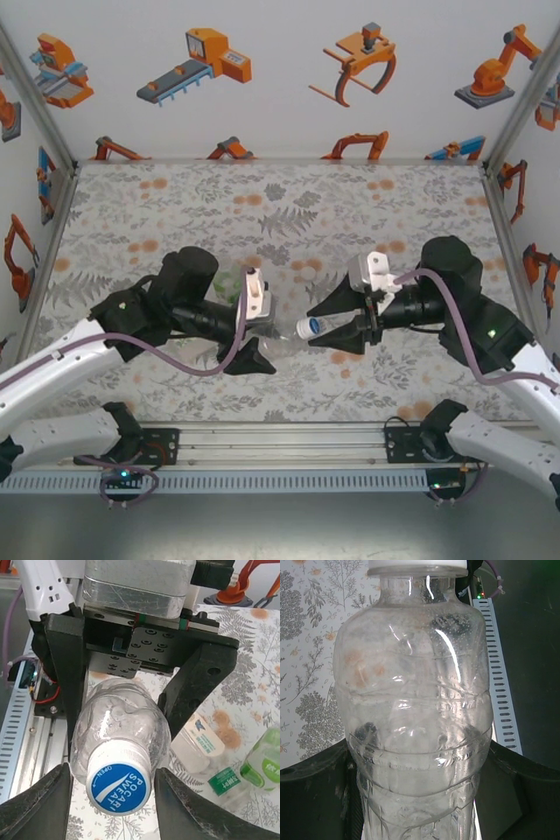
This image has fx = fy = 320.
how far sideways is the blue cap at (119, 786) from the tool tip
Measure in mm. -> 4mm to the right.
